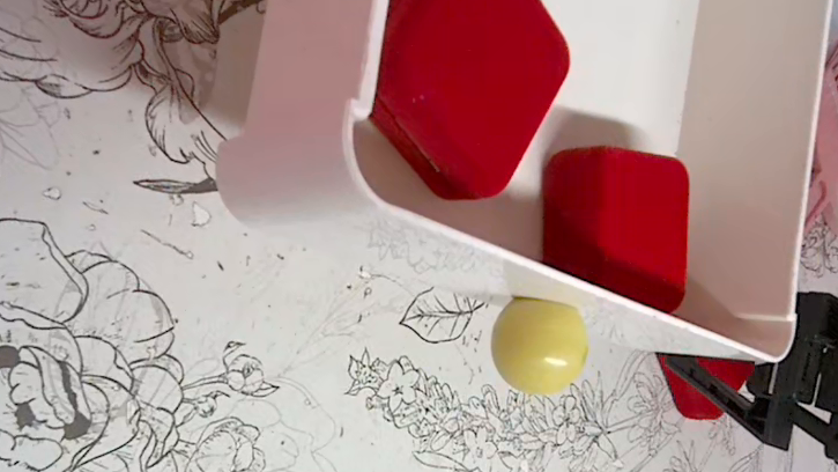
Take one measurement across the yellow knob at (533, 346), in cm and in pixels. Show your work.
Actual size: about 2.8 cm
Opposite edges: (492, 341), (587, 353)
Size in the image = sqrt((587 - 492)^2 + (353 - 341)^2) = 96 px
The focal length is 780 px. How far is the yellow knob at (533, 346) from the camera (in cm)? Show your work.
Distance from the camera = focal length * actual size / size in the image = 780 * 2.8 / 96 = 22.8 cm
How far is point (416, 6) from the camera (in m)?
0.20
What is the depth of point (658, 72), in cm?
28.6
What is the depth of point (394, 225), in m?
0.16
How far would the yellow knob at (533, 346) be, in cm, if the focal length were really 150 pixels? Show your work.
Distance from the camera = focal length * actual size / size in the image = 150 * 2.8 / 96 = 4.4 cm
